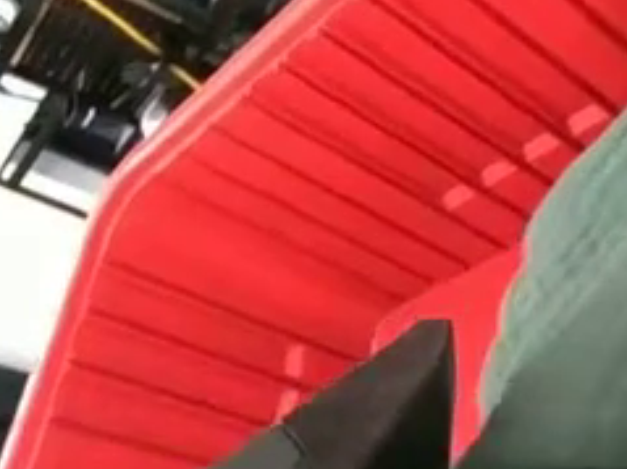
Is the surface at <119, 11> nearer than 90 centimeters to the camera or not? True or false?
false

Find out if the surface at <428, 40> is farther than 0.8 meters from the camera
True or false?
false

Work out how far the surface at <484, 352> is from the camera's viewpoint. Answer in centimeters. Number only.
49.8

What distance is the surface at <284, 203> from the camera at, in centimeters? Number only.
51.1

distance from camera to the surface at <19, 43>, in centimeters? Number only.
225.0

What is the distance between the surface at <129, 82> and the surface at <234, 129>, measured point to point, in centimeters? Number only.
198.5

